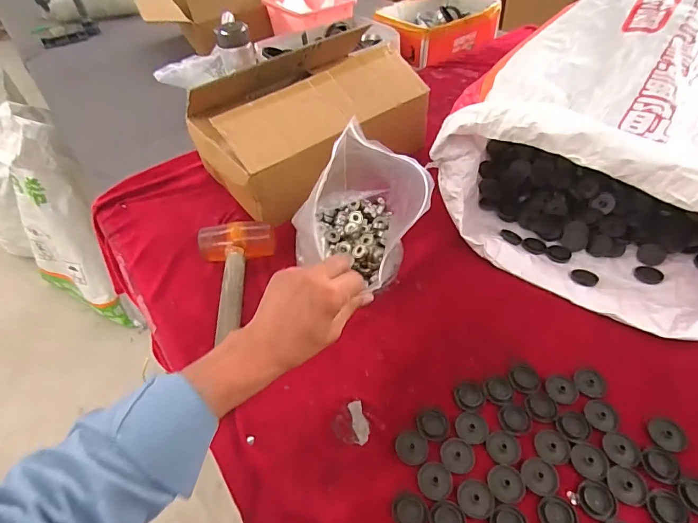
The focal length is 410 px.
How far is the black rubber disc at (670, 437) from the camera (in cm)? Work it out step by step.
Opposite edges: (647, 422), (686, 446)
Real span ≈ 4.7 cm
Apparent span = √((686 − 647)² + (446 − 422)²) = 46 px
Distance from the camera = focal length × real span ÷ apparent span = 410 × 4.7 ÷ 46 = 41.9 cm
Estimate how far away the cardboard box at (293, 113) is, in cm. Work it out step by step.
Opposite edges: (206, 171), (413, 69)
Real span ≈ 40.1 cm
Apparent span = √((413 − 206)² + (171 − 69)²) = 231 px
Distance from the camera = focal length × real span ÷ apparent span = 410 × 40.1 ÷ 231 = 71.2 cm
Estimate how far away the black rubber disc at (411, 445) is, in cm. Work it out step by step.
Opposite edges: (412, 429), (412, 466)
Real span ≈ 3.8 cm
Apparent span = 466 − 429 = 37 px
Distance from the camera = focal length × real span ÷ apparent span = 410 × 3.8 ÷ 37 = 42.1 cm
